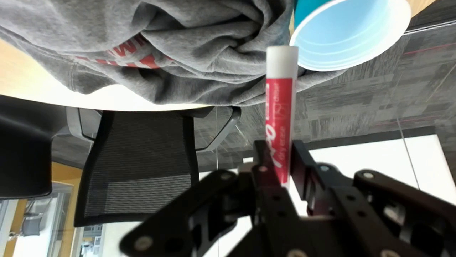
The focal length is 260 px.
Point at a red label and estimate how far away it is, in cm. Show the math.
Location: (276, 106)
Edges: (265, 130), (290, 130)
Span in pixels = 290 − 265 = 25 px
True span ≈ 1.4 cm
Depth = focal length × true span ÷ span in pixels = 260 × 1.4 ÷ 25 = 14.6 cm
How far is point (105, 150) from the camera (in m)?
1.086
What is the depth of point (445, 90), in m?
2.002
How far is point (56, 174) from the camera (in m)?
3.709
